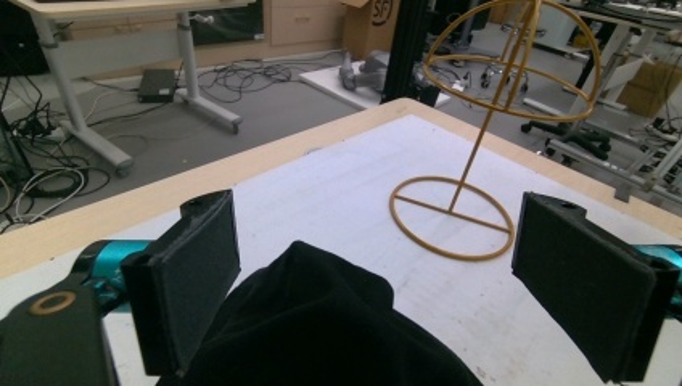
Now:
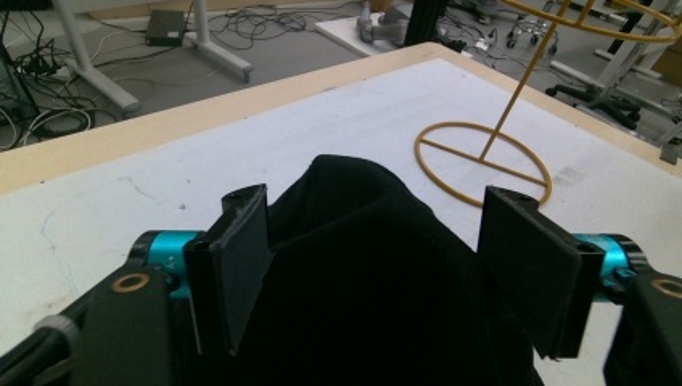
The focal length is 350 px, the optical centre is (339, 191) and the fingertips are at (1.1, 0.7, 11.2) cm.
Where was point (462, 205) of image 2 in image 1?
[434, 256]
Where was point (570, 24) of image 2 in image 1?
[500, 110]
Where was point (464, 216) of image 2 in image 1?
[436, 267]
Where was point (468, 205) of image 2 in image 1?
[441, 256]
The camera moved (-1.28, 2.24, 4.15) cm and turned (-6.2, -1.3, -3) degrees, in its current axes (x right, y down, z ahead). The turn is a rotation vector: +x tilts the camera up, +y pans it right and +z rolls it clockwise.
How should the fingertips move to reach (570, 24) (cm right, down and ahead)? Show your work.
In image 1: (500, 110)
Lens distortion: small
With the camera's turn undone = (500, 110) rotated by (6.2, 1.3, 3) degrees = (520, 77)
Shift in y = 77 - 24 = 53 px
Pixels from centre = 77 - 191 = -114 px
Depth = (focal length · move down - pixels from centre · move ahead) / shift = (350 · 2.24 - (-114) · 4.15) / 53 = (784 - (-473.1)) / 53 = 1257.1 / 53 = 23.7 cm
Right of the camera ≈ 15.8 cm
Down from the camera ≈ -11.5 cm
Offset = (right, down, depth) - fingertips = (15.8, -11.5, 23.7) - (1.1, 0.7, 11.2) = (14.7, -12.2, 12.5) cm
Would closing now pinch that exact spot? no
